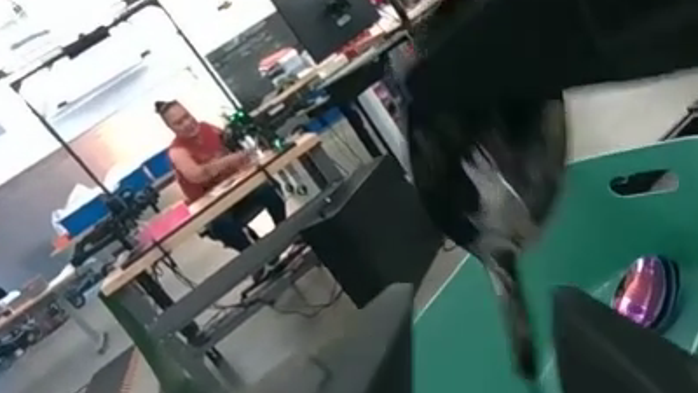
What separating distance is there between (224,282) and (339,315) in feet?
1.960

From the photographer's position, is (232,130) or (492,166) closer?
(492,166)

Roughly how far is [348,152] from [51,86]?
167.7cm

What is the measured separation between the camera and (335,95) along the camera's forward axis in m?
3.566

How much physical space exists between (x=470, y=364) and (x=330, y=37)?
121.35 inches

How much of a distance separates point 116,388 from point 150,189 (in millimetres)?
1487

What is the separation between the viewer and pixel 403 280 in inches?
106.39

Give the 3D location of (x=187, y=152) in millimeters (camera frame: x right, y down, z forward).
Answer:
(-867, -236, 3260)

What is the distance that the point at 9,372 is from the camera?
15.373ft

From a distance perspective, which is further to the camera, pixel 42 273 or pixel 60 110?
pixel 42 273

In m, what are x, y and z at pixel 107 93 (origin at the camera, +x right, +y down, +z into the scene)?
(-1.378, -0.593, 3.510)

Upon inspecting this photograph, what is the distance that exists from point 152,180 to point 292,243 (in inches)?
43.52

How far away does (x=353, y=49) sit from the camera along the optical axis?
368.7 centimetres

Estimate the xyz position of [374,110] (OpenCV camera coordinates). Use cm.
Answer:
(18.4, -58.4, 391.1)

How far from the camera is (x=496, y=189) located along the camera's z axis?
106 mm

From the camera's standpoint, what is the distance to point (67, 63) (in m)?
3.419

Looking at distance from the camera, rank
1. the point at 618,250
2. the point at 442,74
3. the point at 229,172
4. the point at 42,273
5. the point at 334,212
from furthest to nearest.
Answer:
the point at 42,273, the point at 229,172, the point at 334,212, the point at 618,250, the point at 442,74

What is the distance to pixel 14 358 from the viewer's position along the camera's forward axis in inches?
183.99

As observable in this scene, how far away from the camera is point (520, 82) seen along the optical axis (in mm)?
99

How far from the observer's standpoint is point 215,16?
4.553 meters

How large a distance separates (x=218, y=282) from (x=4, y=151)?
7.098 ft

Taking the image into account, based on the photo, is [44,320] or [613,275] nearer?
[613,275]

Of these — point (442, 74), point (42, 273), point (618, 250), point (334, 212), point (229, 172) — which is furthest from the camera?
point (42, 273)
